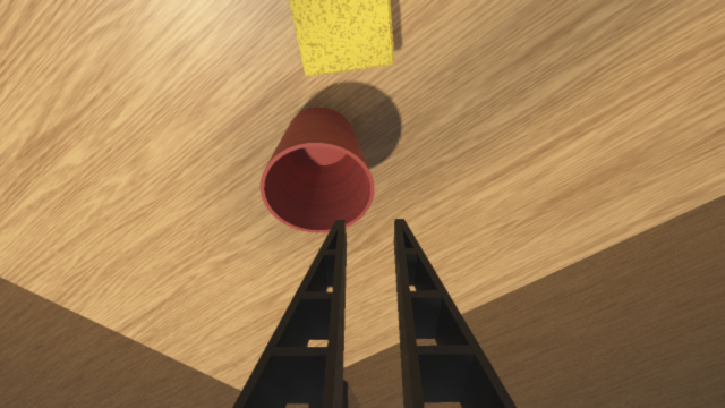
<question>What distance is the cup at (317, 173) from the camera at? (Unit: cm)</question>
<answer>38.4</answer>
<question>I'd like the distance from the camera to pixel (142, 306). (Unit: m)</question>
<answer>0.515</answer>
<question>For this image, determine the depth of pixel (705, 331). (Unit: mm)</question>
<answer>1880</answer>
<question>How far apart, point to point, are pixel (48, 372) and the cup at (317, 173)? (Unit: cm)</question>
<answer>208.6</answer>
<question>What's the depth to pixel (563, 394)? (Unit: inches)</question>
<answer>86.8</answer>
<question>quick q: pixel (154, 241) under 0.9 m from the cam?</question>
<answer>Yes</answer>
